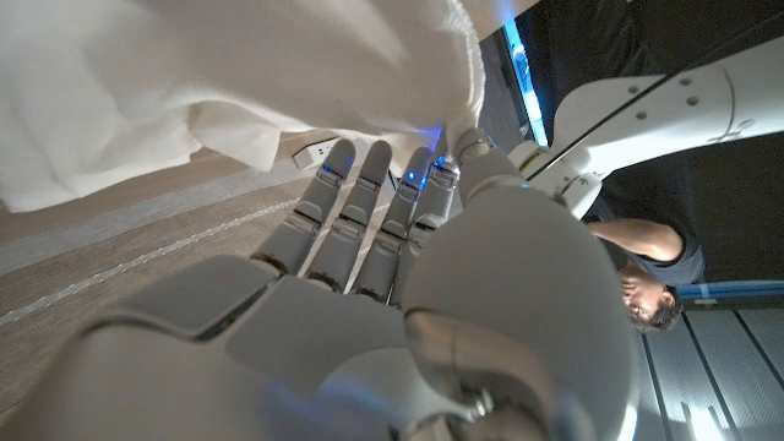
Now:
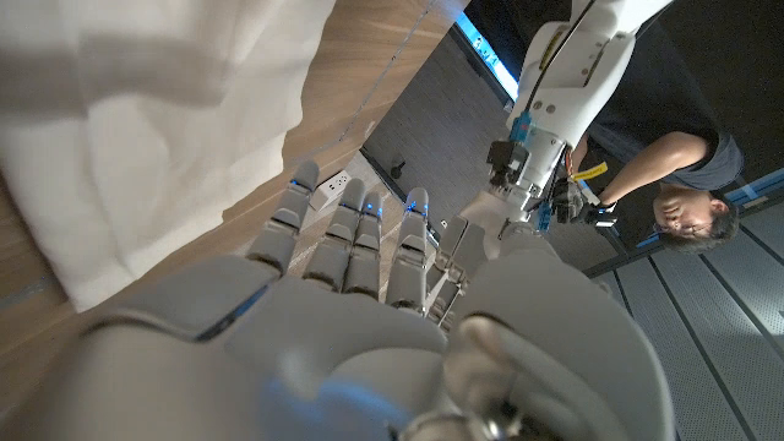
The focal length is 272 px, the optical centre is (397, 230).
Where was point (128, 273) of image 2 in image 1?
[68, 191]
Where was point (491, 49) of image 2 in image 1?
[528, 68]
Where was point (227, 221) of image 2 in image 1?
[195, 160]
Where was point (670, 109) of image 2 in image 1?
[659, 196]
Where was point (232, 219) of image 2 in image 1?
[201, 160]
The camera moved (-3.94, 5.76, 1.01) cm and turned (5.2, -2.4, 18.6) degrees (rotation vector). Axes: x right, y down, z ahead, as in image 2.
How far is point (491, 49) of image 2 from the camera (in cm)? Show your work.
Match in image 1: (528, 68)
Lens distortion: small, but non-square pixels can throw off triangulation
Depth by eye ≈ 166.2 cm
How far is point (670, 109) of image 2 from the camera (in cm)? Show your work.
Match in image 1: (659, 196)
Lens distortion: small, but non-square pixels can throw off triangulation
Depth by eye ≈ 89.9 cm
